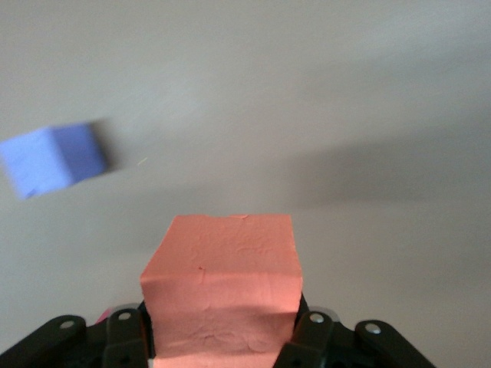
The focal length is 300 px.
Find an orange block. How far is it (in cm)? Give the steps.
Location: (220, 280)
Edges: (143, 291), (301, 291)
Span in the image = 301 - 143 = 158 px
Real span ~ 6.2 cm
Depth = focal length * real span / span in the image = 300 * 6.2 / 158 = 11.8 cm
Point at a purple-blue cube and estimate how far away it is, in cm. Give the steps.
Location: (44, 160)
Edges: (42, 128), (62, 187)
Span in the image = sqrt((62 - 42)**2 + (187 - 128)**2) = 62 px
Real span ~ 5.9 cm
Depth = focal length * real span / span in the image = 300 * 5.9 / 62 = 28.5 cm
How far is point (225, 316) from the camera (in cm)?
11.7
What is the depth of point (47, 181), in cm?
29.4
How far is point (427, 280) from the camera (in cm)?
34.2
